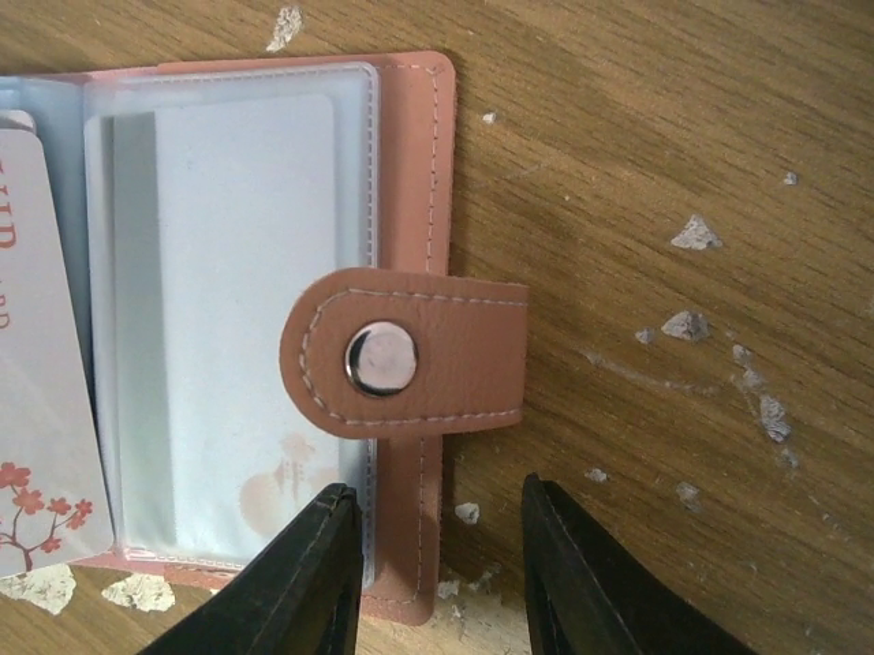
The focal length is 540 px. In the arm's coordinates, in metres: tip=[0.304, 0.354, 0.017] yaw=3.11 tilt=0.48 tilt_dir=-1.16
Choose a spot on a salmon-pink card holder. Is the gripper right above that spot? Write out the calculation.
Salmon-pink card holder: pixel (253, 208)
Spot straight below the gripper: (442, 512)
Gap right in the image ≈ -0.032 m
Gap up in the image ≈ 0.055 m
Image right, in the arm's axes = (cos(yaw), sin(yaw)) = (cos(3.11), sin(3.11)) = (-1.000, 0.032)
Image up, in the arm's axes = (-sin(yaw), cos(yaw)) = (-0.032, -1.000)
Move = gap right * image right + gap up * image up = -0.032 * (-1.000, 0.032) + 0.055 * (-0.032, -1.000) = (0.030, -0.056) m
New position = tip + move = (0.304, 0.354) + (0.030, -0.056) = (0.334, 0.298) m
Distance to move = sqrt(0.030^2 + (-0.056)^2) = 0.064 m
Lined up (within 0.02 m)? 0.064 >= 0.02, so no
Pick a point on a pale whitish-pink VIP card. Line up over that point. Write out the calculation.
Pale whitish-pink VIP card: pixel (52, 494)
Spot straight below the gripper: (442, 512)
Gap right in the image ≈ -0.078 m
Gap up in the image ≈ 0.001 m
Image right, in the arm's axes = (cos(yaw), sin(yaw)) = (cos(3.11), sin(3.11)) = (-1.000, 0.032)
Image up, in the arm's axes = (-sin(yaw), cos(yaw)) = (-0.032, -1.000)
Move = gap right * image right + gap up * image up = -0.078 * (-1.000, 0.032) + 0.001 * (-0.032, -1.000) = (0.078, -0.003) m
New position = tip + move = (0.304, 0.354) + (0.078, -0.003) = (0.382, 0.351) m
Distance to move = sqrt(0.078^2 + (-0.003)^2) = 0.078 m
Lined up before the move (within 0.02 m)? 0.078 >= 0.02, so no
